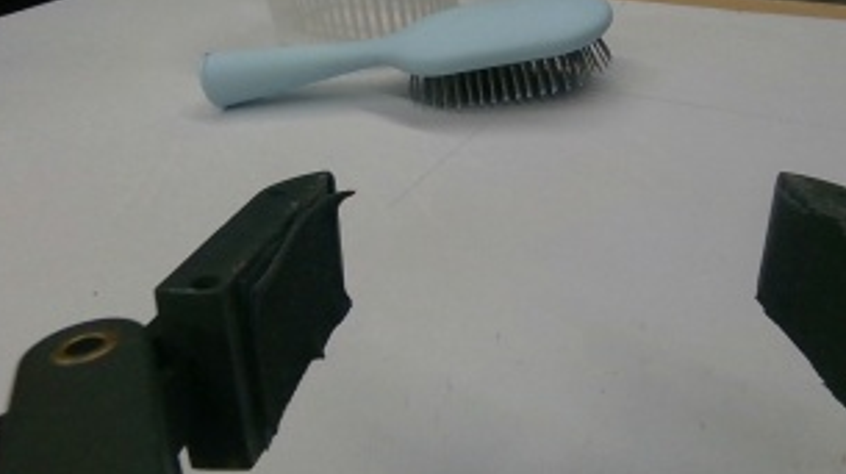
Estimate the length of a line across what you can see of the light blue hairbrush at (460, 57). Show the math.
Real size ≈ 21.4 cm
Edge pixels: (206, 96), (601, 36)
Size in pixels = √((601 − 206)² + (96 − 36)²) = 400 px
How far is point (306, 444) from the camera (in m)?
0.163
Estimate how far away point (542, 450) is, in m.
0.157
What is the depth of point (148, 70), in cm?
39.7
